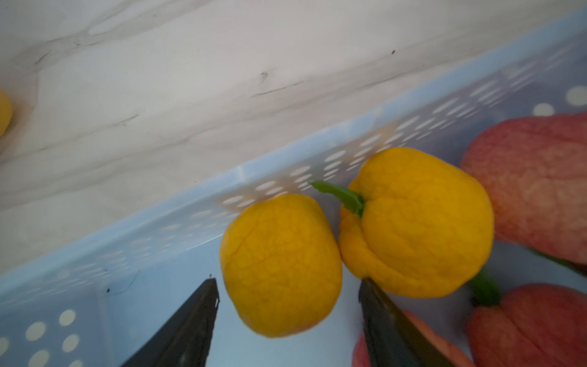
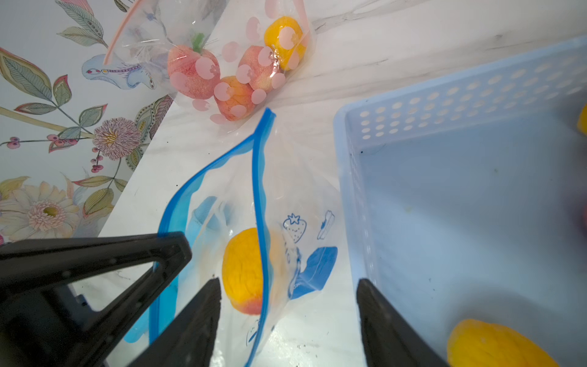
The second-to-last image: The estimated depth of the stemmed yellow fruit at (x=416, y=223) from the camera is 3.0 inches.
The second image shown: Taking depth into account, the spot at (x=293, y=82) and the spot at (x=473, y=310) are 13.2 inches apart.
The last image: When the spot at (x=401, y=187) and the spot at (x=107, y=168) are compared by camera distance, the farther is the spot at (x=107, y=168).
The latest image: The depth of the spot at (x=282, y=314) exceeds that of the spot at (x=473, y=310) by 2.6 inches.
